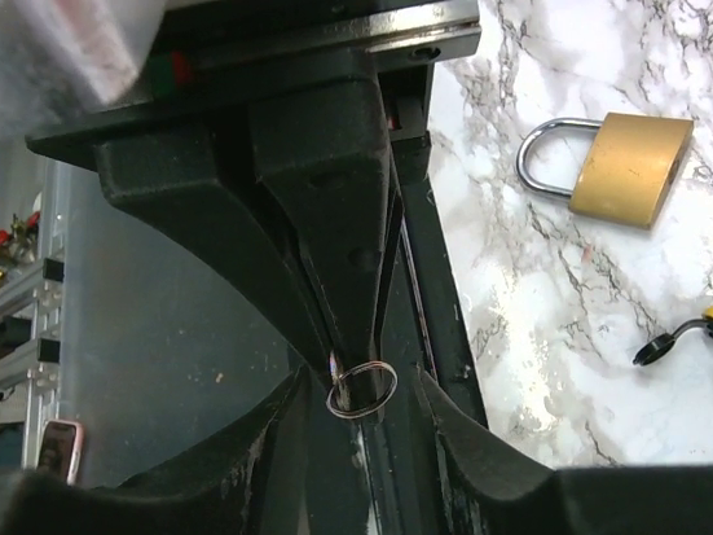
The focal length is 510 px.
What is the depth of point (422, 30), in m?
0.085
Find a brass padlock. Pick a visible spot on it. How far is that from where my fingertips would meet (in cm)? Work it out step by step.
Where the fingertips would meet: at (359, 381), depth: about 14.9 cm
Brass padlock: at (633, 158), depth: about 29.9 cm
Forward = object depth - fingertip depth = 29.9 - 14.9 = 15.0 cm
Right of the fingertips: about 15.6 cm
Down from the fingertips: about -11.1 cm
Distance = sqrt(forward^2 + right^2 + down^2) = sqrt(15.0^2 + 15.6^2 + (-11.1)^2) = 24.3 cm
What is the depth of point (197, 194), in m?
0.086
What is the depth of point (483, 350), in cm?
34.8
